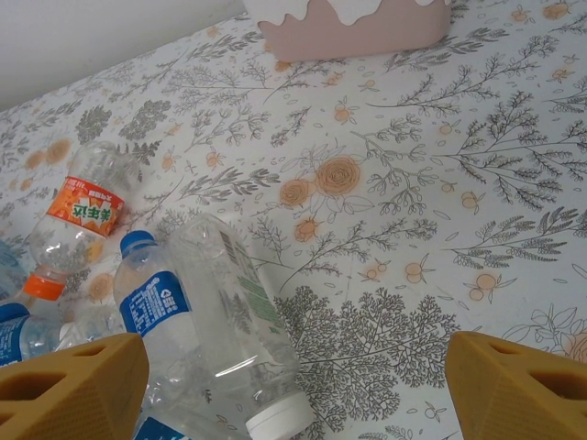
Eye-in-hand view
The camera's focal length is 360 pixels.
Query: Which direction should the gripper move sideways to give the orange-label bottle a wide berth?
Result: Right
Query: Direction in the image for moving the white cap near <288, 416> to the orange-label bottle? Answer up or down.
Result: Up
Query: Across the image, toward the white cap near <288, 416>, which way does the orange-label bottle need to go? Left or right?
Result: Right
